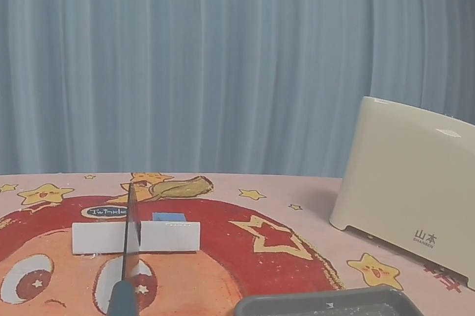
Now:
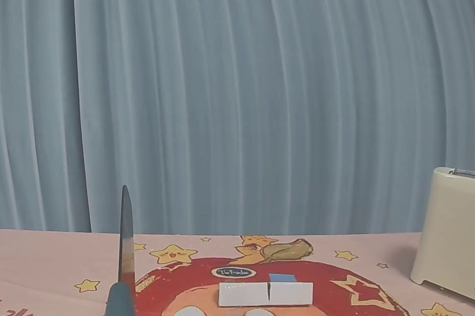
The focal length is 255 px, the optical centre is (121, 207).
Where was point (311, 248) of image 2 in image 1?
[211, 186]
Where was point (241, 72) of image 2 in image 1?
[155, 4]
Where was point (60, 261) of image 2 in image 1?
out of view
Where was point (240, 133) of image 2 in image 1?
[149, 70]
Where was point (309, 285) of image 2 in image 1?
[197, 225]
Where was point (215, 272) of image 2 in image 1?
[85, 212]
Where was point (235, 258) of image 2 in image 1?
[116, 196]
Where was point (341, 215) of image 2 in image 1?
[254, 161]
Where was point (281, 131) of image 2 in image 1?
[194, 70]
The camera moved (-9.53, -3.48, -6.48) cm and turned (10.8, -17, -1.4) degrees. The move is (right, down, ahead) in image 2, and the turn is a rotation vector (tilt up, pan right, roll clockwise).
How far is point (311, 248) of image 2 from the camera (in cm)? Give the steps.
Same point in image 1: (211, 186)
Lens distortion: too large to triangulate
Estimated depth ≈ 39.1 cm
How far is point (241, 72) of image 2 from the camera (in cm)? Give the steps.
Same point in image 1: (155, 4)
Lens distortion: too large to triangulate
Estimated depth ≈ 82.1 cm
